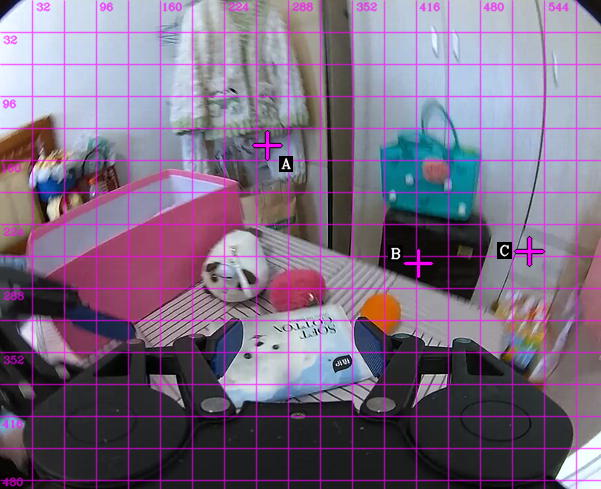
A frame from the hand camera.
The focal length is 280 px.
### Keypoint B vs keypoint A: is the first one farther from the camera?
no

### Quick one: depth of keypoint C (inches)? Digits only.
28.5

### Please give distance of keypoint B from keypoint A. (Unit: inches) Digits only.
31.8

